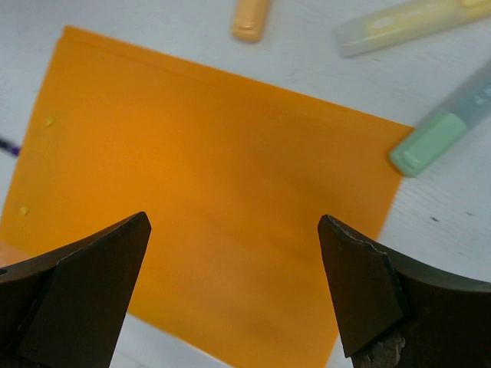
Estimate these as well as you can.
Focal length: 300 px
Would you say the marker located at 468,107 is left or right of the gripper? right
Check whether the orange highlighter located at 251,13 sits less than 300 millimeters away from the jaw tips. yes
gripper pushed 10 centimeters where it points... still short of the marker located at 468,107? no
